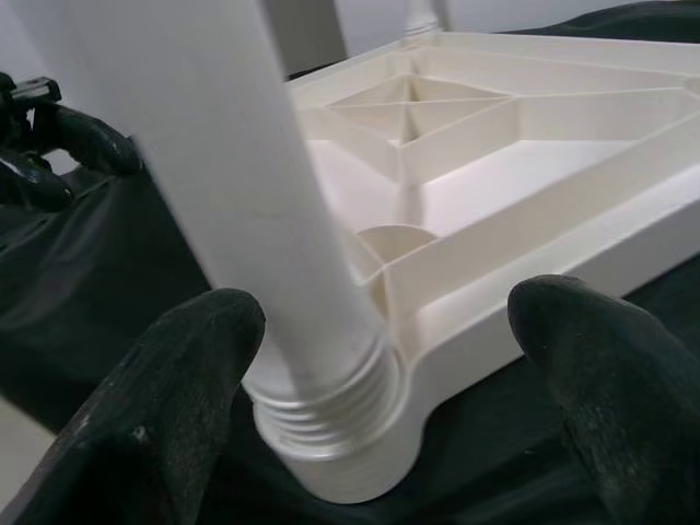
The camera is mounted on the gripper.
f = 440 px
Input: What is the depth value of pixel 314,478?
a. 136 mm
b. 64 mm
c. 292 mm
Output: a. 136 mm
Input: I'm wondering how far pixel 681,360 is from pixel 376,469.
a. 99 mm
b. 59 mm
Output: a. 99 mm
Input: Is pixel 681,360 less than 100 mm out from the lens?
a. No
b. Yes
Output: b. Yes
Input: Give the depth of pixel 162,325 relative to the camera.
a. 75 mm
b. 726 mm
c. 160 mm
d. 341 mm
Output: a. 75 mm
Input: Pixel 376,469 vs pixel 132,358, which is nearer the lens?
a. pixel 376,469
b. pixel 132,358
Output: b. pixel 132,358
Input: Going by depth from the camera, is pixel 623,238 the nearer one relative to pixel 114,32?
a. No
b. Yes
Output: a. No
